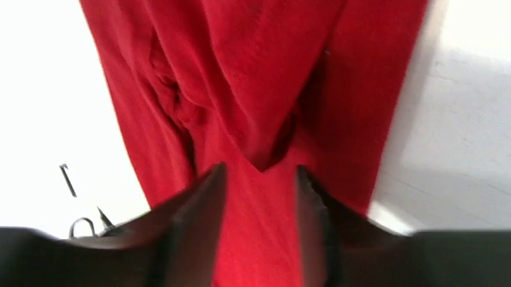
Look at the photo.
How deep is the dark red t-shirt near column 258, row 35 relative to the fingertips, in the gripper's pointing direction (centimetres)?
approximately 1.7 cm
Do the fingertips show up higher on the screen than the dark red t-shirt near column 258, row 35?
no
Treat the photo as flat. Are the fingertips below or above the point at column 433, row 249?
above
